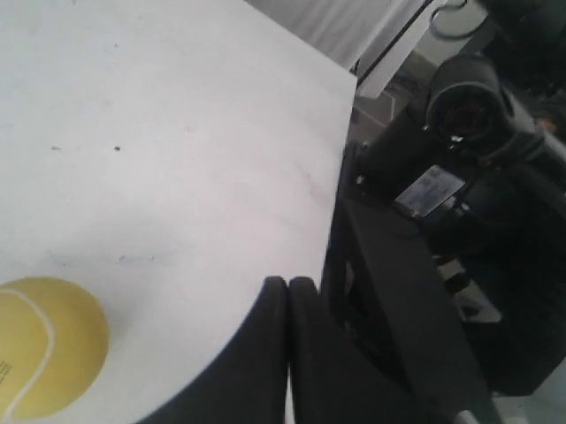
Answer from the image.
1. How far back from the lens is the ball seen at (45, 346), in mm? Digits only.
168
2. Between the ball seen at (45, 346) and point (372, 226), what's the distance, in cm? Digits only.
31.7
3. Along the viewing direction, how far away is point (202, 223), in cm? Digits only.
31.7
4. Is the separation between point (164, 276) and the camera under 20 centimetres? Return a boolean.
false
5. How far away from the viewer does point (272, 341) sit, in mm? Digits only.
84
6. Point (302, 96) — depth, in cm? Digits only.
52.0
